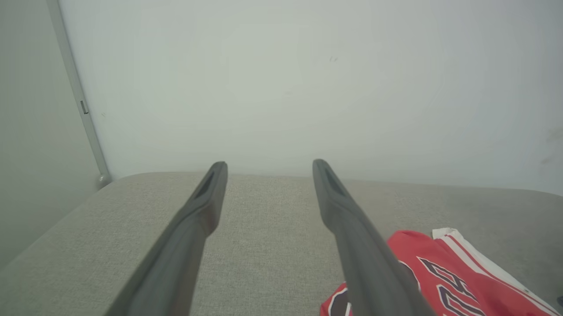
Operator: The spot at (85,48) — depth? Answer in mm. No need to be exact.
Robot: 521 millimeters
Operator: Less than 110 millimeters from the camera: is that where the garment located at (444,272) is? (Y/N)
Robot: N
Operator: In the actual world, the spot at (85,48) is how far from the garment located at (444,272)? Answer in mm. No need to be exact.
Robot: 828 millimeters
Operator: depth from camera for the spot at (70,138)
Answer in mm. No need to be exact.
Robot: 532 millimeters
Operator: Is the separation between the spot at (429,28) and the camera under 230 millimeters? (Y/N)
Robot: N
Operator: what is distance of the spot at (494,13) to the camera
Answer in mm. No need to be exact.
Robot: 482 millimeters
Operator: What is the depth value of the spot at (298,180)? Answer in mm. No need to be exact.
Robot: 462 millimeters
Operator: What depth would a depth sensor at the camera report for the spot at (161,81)? Answer in mm. No need to be exact.
Robot: 553 millimeters
